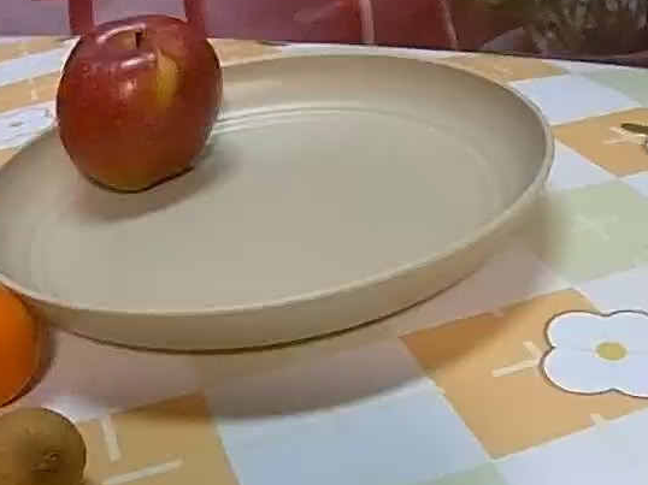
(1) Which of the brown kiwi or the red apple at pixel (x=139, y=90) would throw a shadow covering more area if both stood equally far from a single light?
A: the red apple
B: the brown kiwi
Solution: A
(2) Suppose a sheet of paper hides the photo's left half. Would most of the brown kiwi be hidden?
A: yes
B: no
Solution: A
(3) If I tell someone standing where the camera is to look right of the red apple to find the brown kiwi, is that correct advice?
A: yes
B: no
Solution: B
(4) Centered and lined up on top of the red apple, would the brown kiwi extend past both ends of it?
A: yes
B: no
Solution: B
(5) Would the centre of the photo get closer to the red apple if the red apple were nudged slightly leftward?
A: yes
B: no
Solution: B
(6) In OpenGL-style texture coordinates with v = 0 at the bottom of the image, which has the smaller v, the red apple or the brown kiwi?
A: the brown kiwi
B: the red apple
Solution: A
